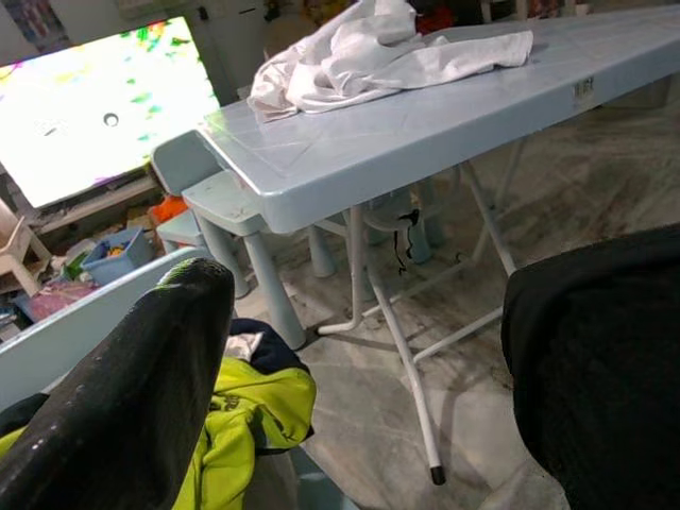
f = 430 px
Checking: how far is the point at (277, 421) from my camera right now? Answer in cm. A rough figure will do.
37 centimetres or so.
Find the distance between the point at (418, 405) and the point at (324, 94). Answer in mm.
Best guess: 687 millimetres.
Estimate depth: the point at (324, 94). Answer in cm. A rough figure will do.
The depth is 66 centimetres.
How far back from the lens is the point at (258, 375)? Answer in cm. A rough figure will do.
It's roughly 40 centimetres from the lens.
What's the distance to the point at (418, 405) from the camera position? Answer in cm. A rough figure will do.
About 96 centimetres from the camera.
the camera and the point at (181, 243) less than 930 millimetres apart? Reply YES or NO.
NO
